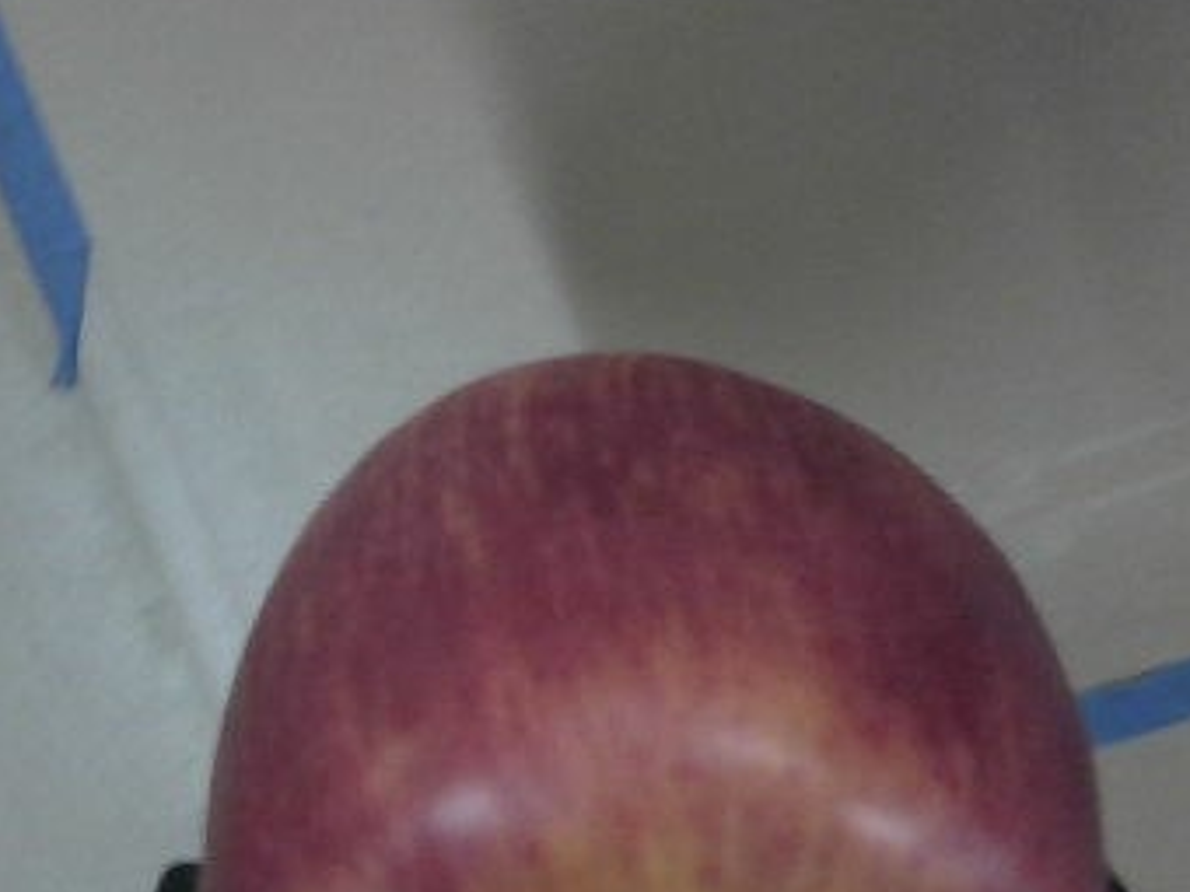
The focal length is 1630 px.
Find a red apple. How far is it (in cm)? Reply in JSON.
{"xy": [656, 785], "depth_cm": 12.1}
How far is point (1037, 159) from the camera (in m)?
0.223
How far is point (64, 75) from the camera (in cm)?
22.7
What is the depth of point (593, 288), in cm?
23.1
